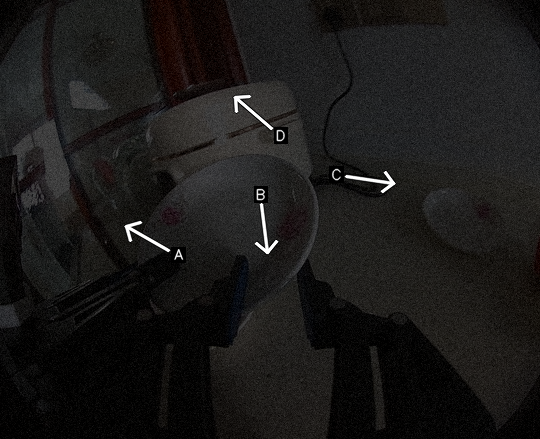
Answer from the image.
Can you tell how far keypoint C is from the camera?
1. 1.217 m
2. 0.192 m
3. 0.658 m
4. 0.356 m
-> 4
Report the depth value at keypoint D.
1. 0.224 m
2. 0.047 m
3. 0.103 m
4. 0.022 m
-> 1
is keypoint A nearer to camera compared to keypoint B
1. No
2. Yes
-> 1
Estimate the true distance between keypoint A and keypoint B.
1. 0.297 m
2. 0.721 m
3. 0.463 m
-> 2
